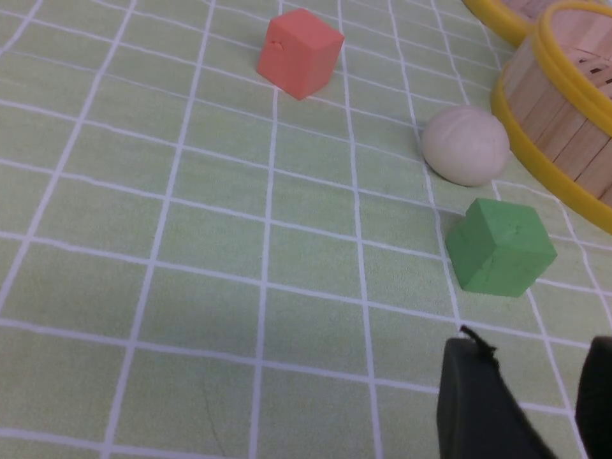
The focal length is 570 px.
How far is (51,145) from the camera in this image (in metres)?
0.272

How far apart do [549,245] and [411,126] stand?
148mm

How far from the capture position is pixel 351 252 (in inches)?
11.45

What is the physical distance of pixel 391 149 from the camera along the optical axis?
0.369 meters

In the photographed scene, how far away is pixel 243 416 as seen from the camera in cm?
21.1

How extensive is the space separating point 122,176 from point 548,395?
22.5 cm

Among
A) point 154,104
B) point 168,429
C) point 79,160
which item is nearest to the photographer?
point 168,429

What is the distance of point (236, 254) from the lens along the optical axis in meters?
0.263

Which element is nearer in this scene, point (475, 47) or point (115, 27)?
point (115, 27)

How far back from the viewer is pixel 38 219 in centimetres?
24.1

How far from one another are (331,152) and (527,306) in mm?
140

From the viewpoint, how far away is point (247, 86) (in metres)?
0.362

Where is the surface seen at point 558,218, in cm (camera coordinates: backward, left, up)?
(-37.4, -16.4, 0.7)

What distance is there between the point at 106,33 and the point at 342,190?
172 millimetres

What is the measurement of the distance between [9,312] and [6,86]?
0.136m

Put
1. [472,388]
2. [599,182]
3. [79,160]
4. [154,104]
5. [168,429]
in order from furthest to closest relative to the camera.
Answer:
[599,182], [154,104], [79,160], [168,429], [472,388]

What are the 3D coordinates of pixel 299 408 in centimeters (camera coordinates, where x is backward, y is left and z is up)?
(-22.1, 0.2, -6.9)

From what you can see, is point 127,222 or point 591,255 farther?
point 591,255

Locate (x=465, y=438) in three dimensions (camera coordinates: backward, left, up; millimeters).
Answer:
(-76, -21, -28)

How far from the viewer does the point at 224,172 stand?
0.985ft

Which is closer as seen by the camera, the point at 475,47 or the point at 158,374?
the point at 158,374

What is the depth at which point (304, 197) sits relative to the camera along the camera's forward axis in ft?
1.008

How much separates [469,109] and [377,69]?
114 millimetres
